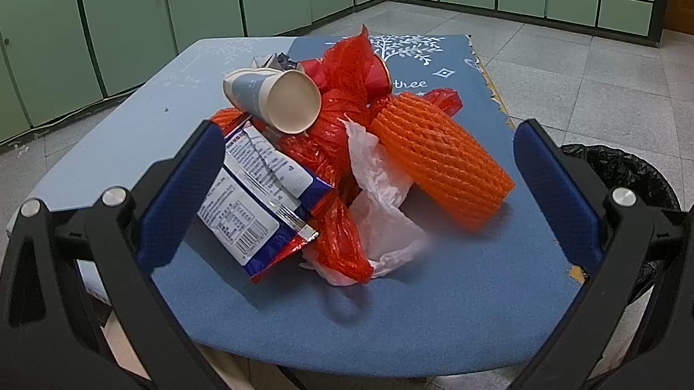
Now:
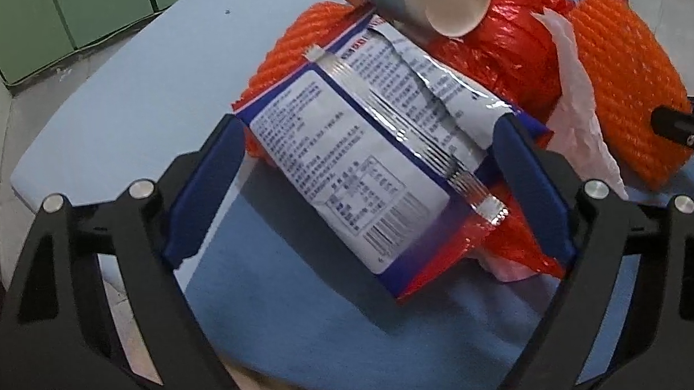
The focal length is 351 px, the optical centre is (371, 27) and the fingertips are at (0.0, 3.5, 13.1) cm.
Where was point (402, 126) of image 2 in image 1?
[253, 185]
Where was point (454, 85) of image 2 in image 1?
[281, 162]
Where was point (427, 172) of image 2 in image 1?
[267, 210]
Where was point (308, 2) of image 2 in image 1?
[217, 108]
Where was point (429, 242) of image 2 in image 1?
[271, 248]
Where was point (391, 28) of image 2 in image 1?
[254, 129]
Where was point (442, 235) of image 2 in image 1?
[278, 244]
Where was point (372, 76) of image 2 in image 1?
[240, 157]
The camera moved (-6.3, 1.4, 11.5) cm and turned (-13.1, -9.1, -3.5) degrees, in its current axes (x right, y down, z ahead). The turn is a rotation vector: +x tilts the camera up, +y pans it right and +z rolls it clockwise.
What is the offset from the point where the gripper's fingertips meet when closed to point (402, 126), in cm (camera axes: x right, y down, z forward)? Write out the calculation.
Match in image 1: (253, 185)
Lens distortion: too large to triangulate
Depth ~ 13.6 cm
Right of the camera = (x - centre x) * depth / focal length = (402 - 371) * 13.6 / 351 = 1.2 cm
Down from the camera = (y - centre y) * depth / focal length = (126 - 27) * 13.6 / 351 = 3.8 cm
Offset = (right, down, depth) - fingertips = (1.2, 3.8, 13.6) - (0.0, 3.5, 13.1) = (1.2, 0.3, 0.5) cm
Would the fingertips close on that exact spot? yes
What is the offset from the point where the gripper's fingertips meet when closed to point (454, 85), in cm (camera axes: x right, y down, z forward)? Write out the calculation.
Match in image 1: (281, 162)
Lens distortion: too large to triangulate
Depth ~ 13.7 cm
Right of the camera ~ 3.4 cm
Down from the camera ~ 2.3 cm
Offset = (right, down, depth) - fingertips = (3.4, 2.3, 13.7) - (0.0, 3.5, 13.1) = (3.4, -1.2, 0.6) cm
Would the fingertips close on that exact spot? maybe
